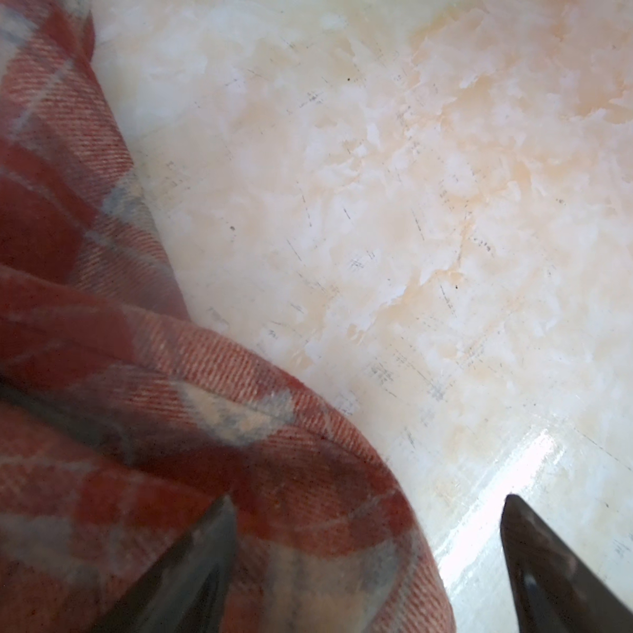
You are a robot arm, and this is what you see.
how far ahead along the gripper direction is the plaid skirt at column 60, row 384 About 2.3cm
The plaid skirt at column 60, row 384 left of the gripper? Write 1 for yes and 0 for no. 1
